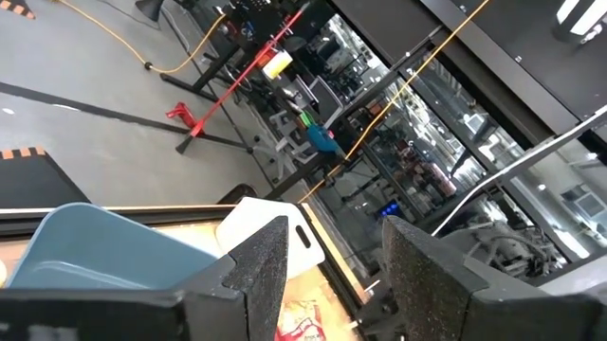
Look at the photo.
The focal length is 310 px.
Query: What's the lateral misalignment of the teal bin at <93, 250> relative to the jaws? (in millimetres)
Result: It's 229 millimetres left.
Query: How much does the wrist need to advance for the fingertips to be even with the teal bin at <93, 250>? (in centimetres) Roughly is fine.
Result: Close to 17 centimetres.
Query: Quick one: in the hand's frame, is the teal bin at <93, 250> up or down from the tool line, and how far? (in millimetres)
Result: Move 125 millimetres down.
